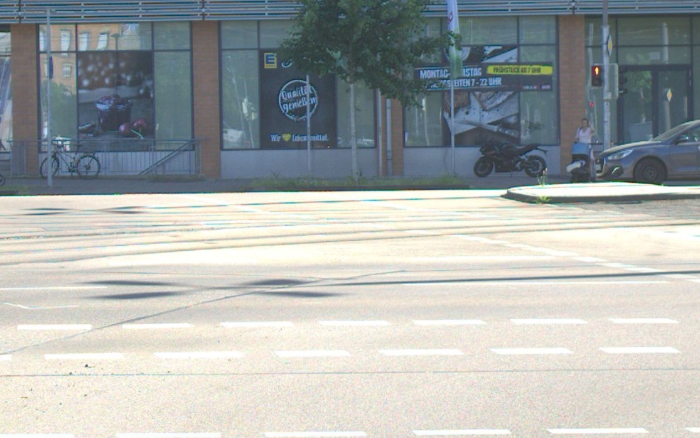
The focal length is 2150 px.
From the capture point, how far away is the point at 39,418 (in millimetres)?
10804

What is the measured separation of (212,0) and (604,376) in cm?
5077

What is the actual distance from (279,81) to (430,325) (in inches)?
1903

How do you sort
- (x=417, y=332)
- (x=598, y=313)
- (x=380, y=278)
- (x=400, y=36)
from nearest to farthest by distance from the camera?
(x=417, y=332) → (x=598, y=313) → (x=380, y=278) → (x=400, y=36)

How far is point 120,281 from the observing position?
18.9 metres

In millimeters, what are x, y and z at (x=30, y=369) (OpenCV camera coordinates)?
(-1894, 883, 12755)

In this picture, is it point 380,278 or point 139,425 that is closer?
point 139,425

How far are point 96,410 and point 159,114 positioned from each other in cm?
5243

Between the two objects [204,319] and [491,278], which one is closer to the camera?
[204,319]

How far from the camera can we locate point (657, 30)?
64.9 metres

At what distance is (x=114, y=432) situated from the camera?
407 inches

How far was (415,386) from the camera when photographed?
39.6 feet

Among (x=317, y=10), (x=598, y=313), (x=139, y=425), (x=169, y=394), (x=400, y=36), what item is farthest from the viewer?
(x=317, y=10)

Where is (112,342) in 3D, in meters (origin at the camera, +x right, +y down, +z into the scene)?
(-1.57, 0.81, 14.18)

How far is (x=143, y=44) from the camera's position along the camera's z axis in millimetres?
63114

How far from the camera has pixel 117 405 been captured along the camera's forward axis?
36.7 feet

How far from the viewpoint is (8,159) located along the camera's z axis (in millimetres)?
64249

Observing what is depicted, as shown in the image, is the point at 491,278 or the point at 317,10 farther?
the point at 317,10

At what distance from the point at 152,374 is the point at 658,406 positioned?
2.98m

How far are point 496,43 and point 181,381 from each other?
169 feet

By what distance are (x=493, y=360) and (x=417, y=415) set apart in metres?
2.30

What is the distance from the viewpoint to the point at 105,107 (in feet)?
207

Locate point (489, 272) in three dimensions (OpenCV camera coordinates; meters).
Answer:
(1.31, 0.49, 20.20)
